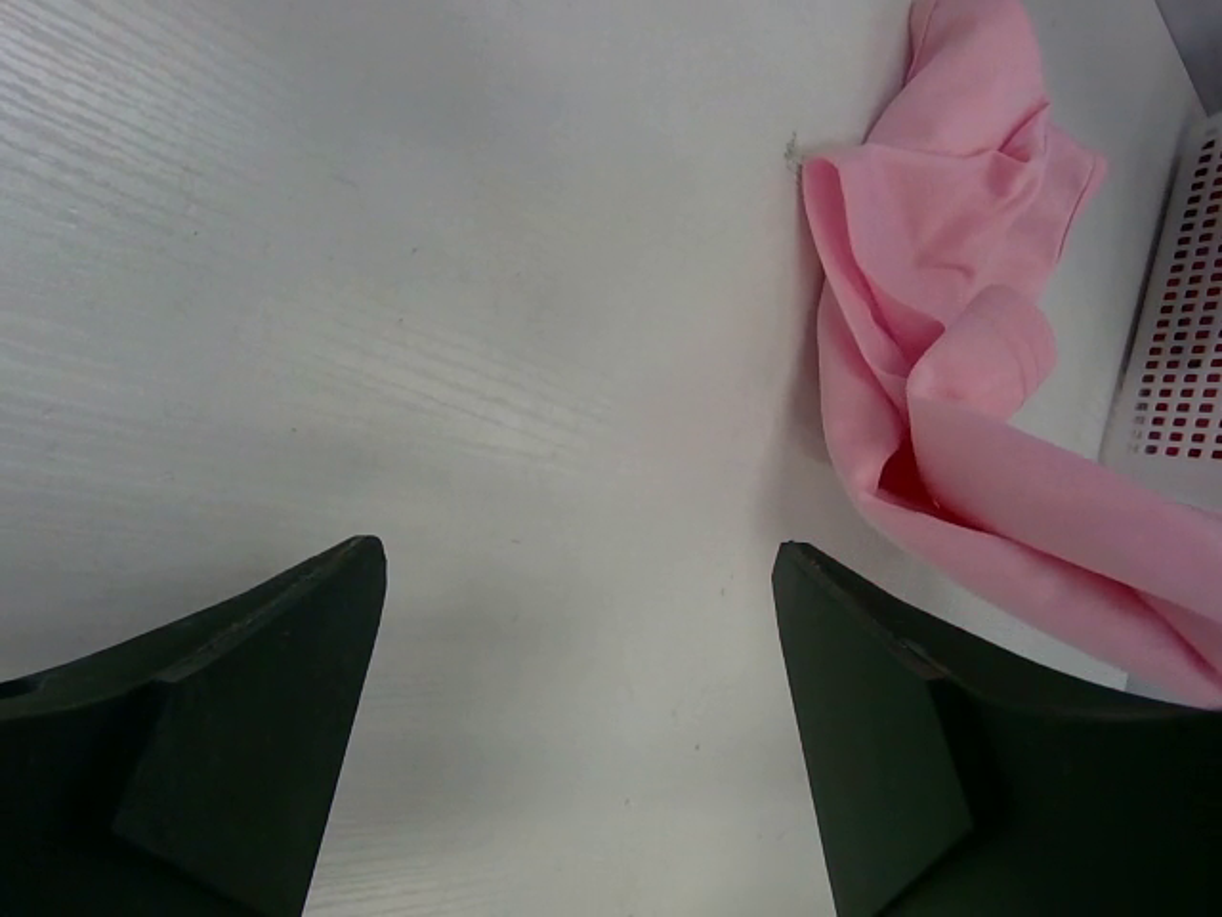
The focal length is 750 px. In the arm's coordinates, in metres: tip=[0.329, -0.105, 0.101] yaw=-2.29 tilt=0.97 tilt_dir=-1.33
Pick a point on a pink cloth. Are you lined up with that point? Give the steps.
Pink cloth: at (940, 220)
Going straight down, the gripper lands at: (394, 496)
Gap right in the picture: about 0.239 m
Gap up in the picture: about 0.100 m
Picture right, in the arm's axes = (cos(yaw), sin(yaw)) = (cos(-2.29), sin(-2.29)) = (-0.659, -0.752)
Picture up, in the arm's axes = (-sin(yaw), cos(yaw)) = (0.752, -0.659)
Move = gap right * picture right + gap up * picture up = 0.239 * (-0.659, -0.752) + 0.100 * (0.752, -0.659) = (-0.082, -0.246) m
Target = tip + move = (0.329, -0.105) + (-0.082, -0.246) = (0.247, -0.351) m
Length of the move = sqrt((-0.082)^2 + (-0.246)^2) = 0.259 m
Lined up (within 0.02 m)? 0.259 >= 0.02, so no
